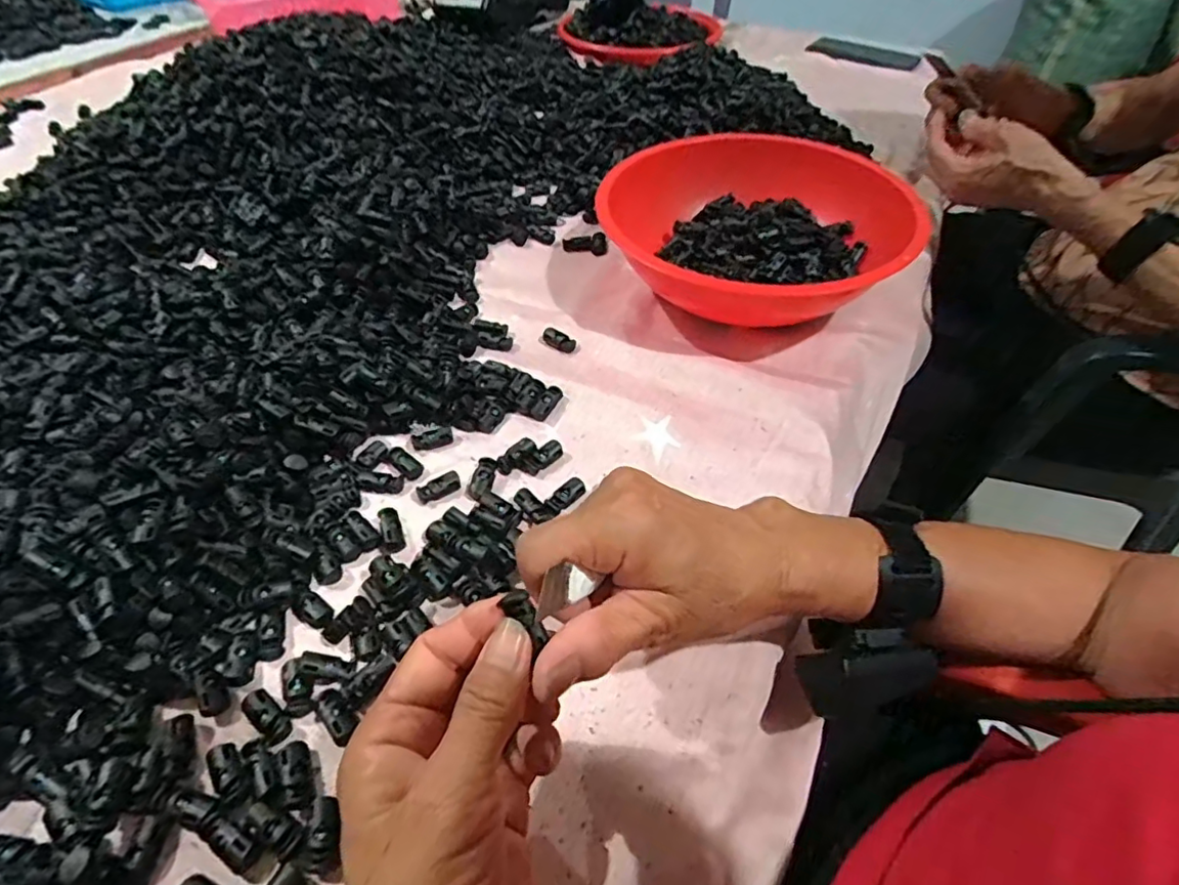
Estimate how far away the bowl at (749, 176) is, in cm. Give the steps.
Edges: (599, 226), (931, 226)
True size ≈ 28.2 cm
Size in the image = 931 − 599 = 332 px
Focal length ≈ 610 px
Depth = focal length × true size ÷ size in the image = 610 × 28.2 ÷ 332 = 51.8 cm
